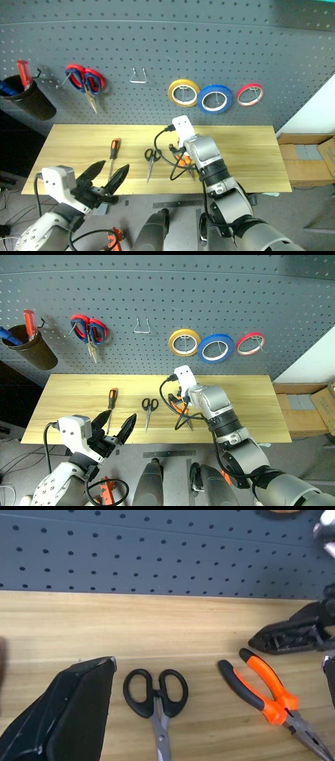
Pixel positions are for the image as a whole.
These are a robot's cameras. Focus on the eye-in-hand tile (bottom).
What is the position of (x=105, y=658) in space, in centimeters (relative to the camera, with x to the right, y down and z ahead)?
(-1.9, 0.7, 10.3)

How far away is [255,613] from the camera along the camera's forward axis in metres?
0.460

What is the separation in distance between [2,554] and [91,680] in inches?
12.97

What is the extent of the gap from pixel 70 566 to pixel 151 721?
205 mm

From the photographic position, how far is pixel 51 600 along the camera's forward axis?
0.403 metres

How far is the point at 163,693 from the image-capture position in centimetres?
33.6

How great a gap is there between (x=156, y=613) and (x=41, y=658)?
15.2cm

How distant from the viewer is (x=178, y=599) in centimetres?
45.1

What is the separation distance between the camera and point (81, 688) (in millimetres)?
79

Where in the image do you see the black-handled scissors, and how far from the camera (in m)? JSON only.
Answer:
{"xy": [156, 695], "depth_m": 0.335}

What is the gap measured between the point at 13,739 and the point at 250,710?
31.9 cm

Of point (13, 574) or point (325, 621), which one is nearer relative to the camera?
point (325, 621)

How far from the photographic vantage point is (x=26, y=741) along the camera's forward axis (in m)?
0.064

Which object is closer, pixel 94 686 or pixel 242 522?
pixel 94 686

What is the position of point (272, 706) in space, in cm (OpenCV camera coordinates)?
(11.4, 7.8, 33.3)

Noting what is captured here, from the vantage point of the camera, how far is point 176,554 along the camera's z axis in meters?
0.397

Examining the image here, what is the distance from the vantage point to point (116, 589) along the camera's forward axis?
0.426m

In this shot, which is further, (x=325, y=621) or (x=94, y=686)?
(x=325, y=621)
